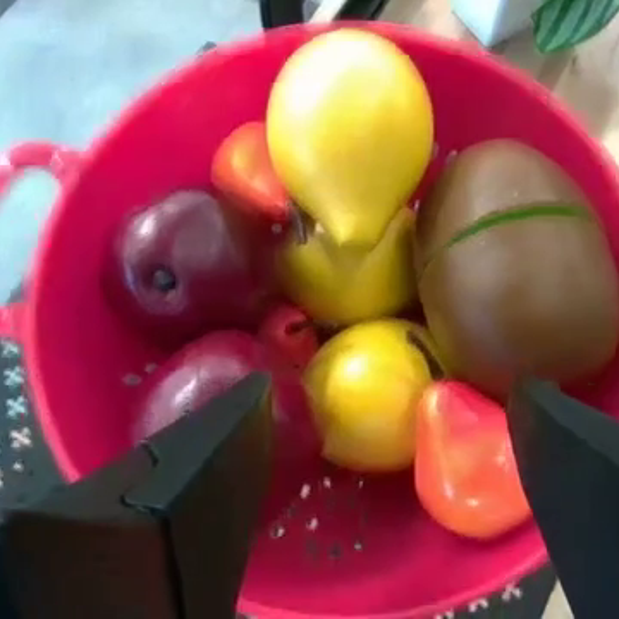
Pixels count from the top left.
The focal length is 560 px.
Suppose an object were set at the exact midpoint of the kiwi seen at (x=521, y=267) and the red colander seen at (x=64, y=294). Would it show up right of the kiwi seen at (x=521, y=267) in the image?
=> no
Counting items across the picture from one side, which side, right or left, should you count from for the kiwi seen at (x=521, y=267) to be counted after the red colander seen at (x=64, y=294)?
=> left
